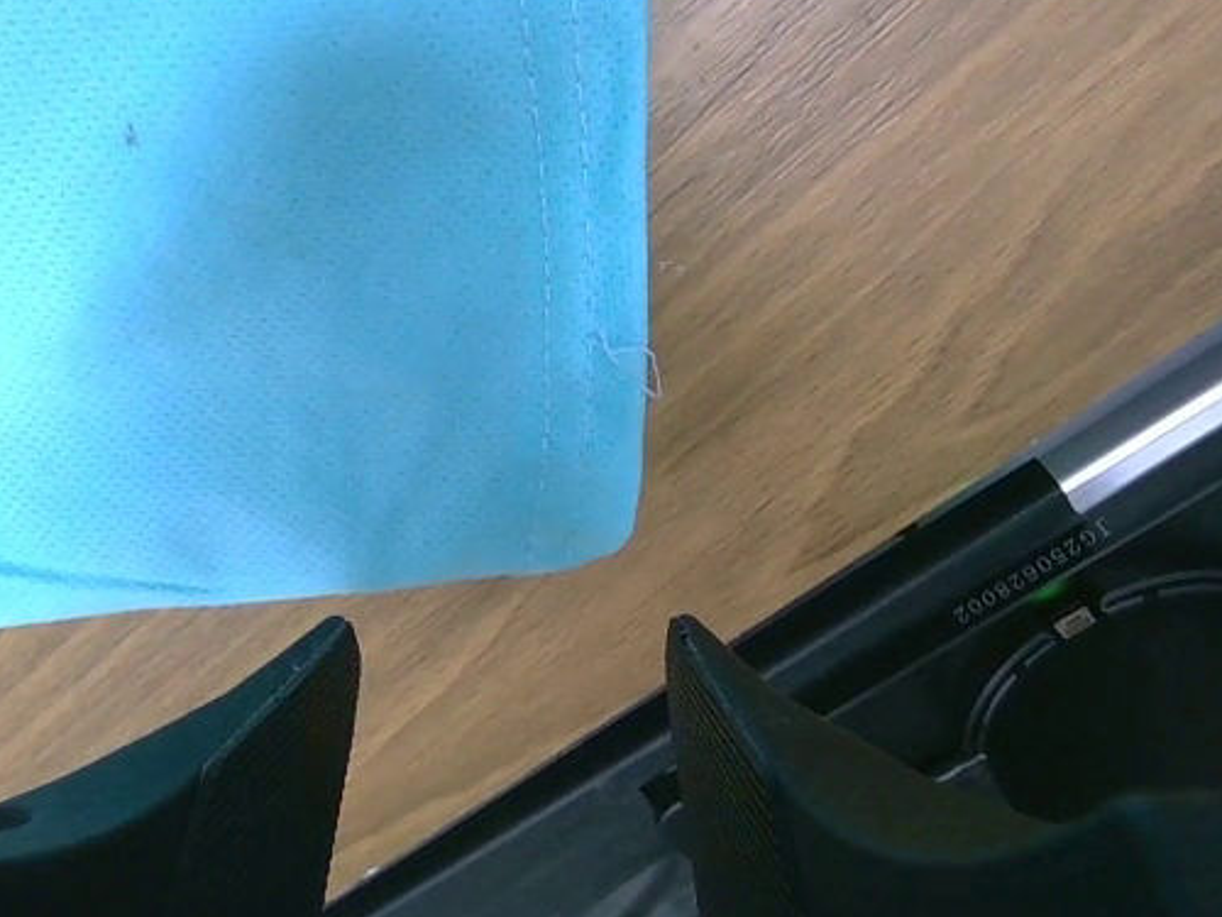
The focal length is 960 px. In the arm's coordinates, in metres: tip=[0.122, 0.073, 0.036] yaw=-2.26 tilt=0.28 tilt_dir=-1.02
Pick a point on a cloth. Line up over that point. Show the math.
Cloth: at (206, 255)
Where the gripper would land: (497, 537)
Offset right in the image ~ -0.040 m
Offset up in the image ~ 0.054 m
Image right, in the arm's axes = (cos(yaw), sin(yaw)) = (cos(-2.26), sin(-2.26)) = (-0.636, -0.772)
Image up, in the arm's axes = (-sin(yaw), cos(yaw)) = (0.772, -0.636)
Move = offset right * image right + offset up * image up = -0.040 * (-0.636, -0.772) + 0.054 * (0.772, -0.636) = (0.067, -0.003) m
Goal = tip + move = (0.122, 0.073) + (0.067, -0.003) = (0.189, 0.070) m
Distance to move = sqrt(0.067**2 + (-0.003)**2) = 0.067 m
Lined up before the move (within 0.02 m)? 0.067 >= 0.02, so no
